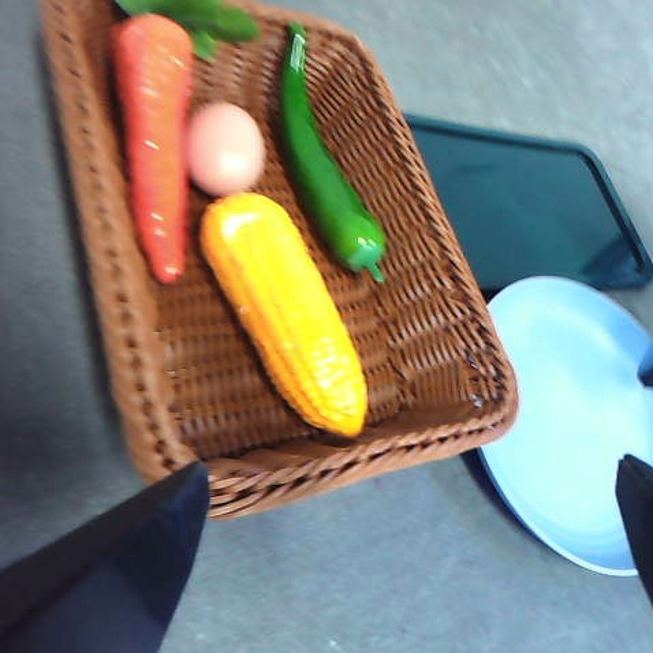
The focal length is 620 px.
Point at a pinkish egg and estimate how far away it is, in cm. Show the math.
Location: (223, 137)
Opposite edges: (187, 155), (262, 140)
Apparent size = sqrt((262 - 187)^2 + (155 - 140)^2) = 76 px
Physical size ≈ 4.2 cm
Distance = focal length * physical size / apparent size = 620 * 4.2 / 76 = 34.3 cm
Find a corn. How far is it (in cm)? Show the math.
Location: (254, 246)
Opposite edges: (227, 197), (353, 435)
Apparent size = sqrt((353 - 227)^2 + (435 - 197)^2) = 269 px
Physical size ≈ 13.5 cm
Distance = focal length * physical size / apparent size = 620 * 13.5 / 269 = 31.1 cm
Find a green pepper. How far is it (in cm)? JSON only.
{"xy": [347, 228], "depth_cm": 36.1}
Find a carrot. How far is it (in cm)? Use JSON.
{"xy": [150, 45], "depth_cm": 31.9}
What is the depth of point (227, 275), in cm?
30.8
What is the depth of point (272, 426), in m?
0.31
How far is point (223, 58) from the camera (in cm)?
38.9
